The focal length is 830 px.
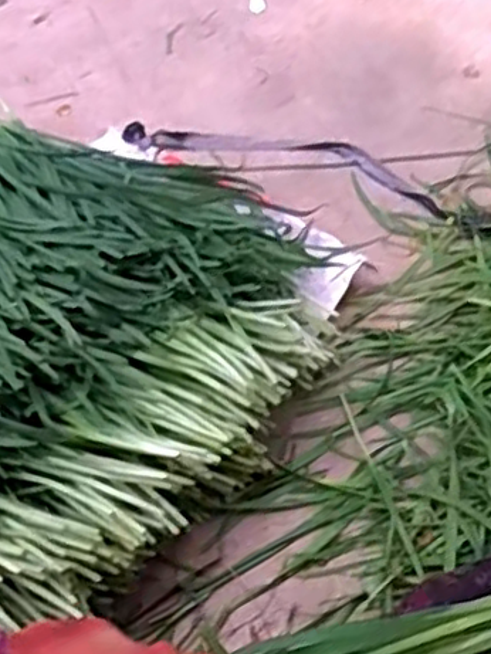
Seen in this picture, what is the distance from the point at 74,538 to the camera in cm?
63.7

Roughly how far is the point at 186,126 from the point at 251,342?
46.1 centimetres

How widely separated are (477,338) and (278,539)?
302 mm

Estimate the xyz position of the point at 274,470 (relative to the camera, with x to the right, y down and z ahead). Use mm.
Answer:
(29, 137, 791)

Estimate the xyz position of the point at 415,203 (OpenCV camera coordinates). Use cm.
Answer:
(21.4, -15.4, 103.5)

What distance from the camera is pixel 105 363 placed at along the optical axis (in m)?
0.741

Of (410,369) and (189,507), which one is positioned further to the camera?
(410,369)

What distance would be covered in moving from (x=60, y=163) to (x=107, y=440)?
337 mm

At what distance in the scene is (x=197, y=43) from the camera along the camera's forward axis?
1.281 metres

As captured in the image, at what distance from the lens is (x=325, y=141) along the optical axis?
3.607 feet

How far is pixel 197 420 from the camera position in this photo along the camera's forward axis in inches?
28.80

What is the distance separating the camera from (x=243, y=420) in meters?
0.732

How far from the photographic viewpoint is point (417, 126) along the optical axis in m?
1.139

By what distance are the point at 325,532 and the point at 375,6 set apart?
0.905 m

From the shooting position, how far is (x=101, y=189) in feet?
2.795

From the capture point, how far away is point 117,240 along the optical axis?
79.5cm

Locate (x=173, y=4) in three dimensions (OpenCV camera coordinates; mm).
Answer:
(-102, -493, 1354)

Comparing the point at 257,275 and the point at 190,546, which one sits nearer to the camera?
the point at 190,546

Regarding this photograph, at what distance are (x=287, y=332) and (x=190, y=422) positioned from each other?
0.417ft

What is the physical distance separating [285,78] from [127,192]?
0.436m
